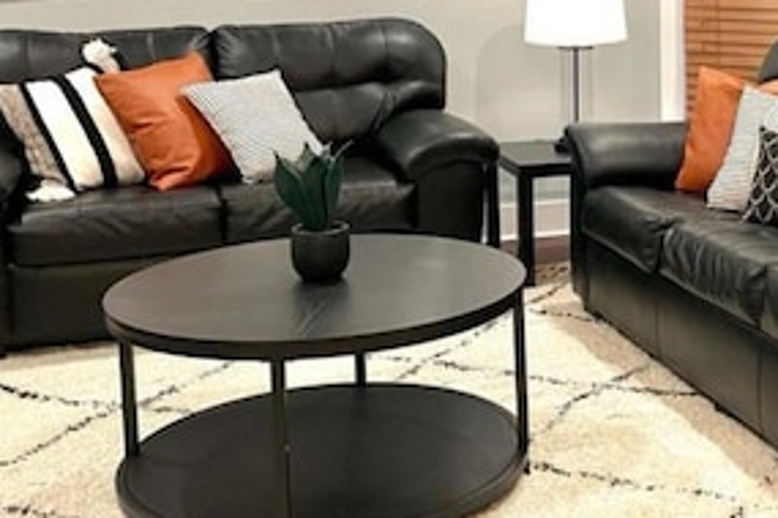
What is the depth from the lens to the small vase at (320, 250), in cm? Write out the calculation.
Edges: (289, 251), (351, 251)
Real size across the line of sight ≈ 13.7 cm
Size in the image = 351 - 289 = 62 px
Focal length ≈ 1370 px
Distance = focal length * real size / size in the image = 1370 * 13.7 / 62 = 302.7 cm
